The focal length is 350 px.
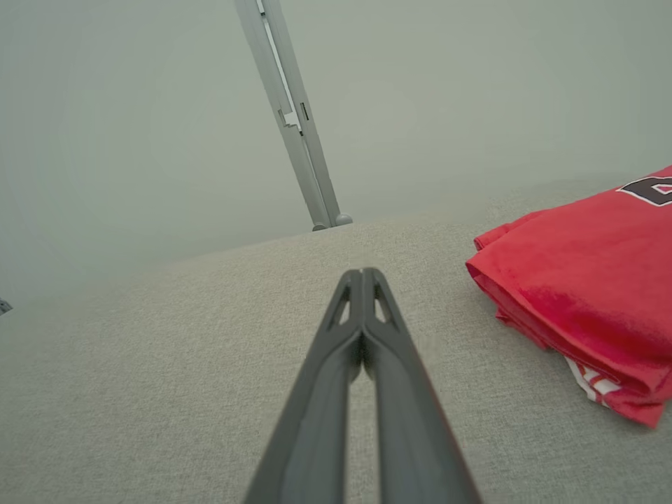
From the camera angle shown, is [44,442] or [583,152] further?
[583,152]

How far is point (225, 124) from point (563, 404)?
0.73 meters

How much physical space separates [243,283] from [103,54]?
595 millimetres

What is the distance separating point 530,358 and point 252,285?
300mm

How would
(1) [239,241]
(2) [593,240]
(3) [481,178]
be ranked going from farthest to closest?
(1) [239,241] > (3) [481,178] > (2) [593,240]

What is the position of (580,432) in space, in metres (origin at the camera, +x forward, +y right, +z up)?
(0.195, 0.143, -0.106)

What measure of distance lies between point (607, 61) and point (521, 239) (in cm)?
61.2

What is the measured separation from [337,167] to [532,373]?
62.0 centimetres

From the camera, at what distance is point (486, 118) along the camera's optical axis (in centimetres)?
68.8

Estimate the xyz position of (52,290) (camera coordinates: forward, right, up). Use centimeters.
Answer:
(99.6, -80.9, -11.1)

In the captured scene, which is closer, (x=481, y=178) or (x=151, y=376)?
(x=151, y=376)

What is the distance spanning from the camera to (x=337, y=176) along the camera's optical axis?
2.570 feet

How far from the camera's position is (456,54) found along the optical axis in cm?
63.5

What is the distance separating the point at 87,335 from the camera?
424 mm

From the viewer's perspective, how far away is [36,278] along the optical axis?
97.6 cm

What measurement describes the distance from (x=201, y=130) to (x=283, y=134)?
0.568ft

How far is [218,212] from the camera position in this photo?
0.83 metres

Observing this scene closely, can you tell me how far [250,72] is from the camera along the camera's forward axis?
0.67 metres

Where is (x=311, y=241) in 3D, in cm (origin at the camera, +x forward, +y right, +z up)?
(48.2, -3.5, 1.6)

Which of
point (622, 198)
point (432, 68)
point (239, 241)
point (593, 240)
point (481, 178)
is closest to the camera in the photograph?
point (593, 240)

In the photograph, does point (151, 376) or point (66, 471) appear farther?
point (151, 376)

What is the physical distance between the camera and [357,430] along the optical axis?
230mm

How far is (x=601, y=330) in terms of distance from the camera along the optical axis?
198mm
